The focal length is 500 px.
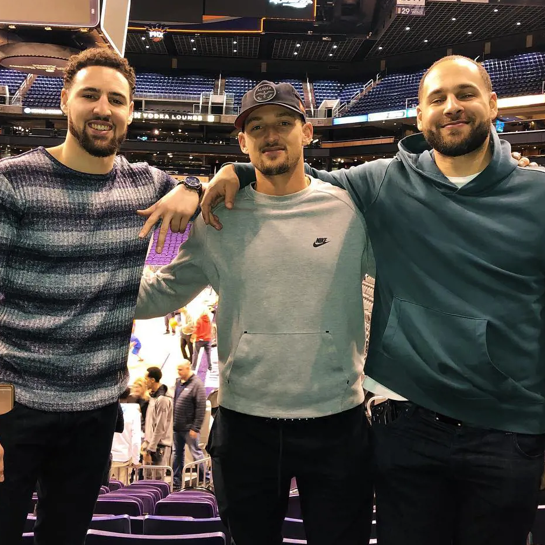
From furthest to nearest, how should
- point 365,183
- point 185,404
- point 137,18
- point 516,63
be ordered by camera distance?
point 516,63, point 137,18, point 185,404, point 365,183

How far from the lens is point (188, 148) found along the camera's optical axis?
1126 inches

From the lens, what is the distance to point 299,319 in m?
1.81

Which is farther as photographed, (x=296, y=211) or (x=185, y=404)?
(x=185, y=404)

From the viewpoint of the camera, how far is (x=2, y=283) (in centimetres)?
168

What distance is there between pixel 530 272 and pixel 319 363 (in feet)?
2.51

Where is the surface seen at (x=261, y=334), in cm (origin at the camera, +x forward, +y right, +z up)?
(182, -4, -22)

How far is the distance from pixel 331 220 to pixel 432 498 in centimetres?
103

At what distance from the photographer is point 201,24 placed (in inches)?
892

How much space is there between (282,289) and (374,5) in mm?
23390

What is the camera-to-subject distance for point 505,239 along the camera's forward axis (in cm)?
163

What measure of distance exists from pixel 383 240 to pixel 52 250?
45.7 inches

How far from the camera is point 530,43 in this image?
23876mm

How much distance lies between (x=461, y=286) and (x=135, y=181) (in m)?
1.28

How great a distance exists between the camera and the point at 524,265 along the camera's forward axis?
162cm

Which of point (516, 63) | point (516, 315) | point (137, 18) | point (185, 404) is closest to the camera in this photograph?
point (516, 315)

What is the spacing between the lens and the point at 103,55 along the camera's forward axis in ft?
6.30

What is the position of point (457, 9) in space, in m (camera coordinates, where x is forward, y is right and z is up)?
(20.59, 7.56, 10.71)

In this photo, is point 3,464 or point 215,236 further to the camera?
point 215,236

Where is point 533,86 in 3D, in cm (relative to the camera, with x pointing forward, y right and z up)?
(2225, 1152, 822)

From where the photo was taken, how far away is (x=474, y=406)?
5.38ft

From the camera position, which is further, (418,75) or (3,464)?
(418,75)

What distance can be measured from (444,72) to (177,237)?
26.9m
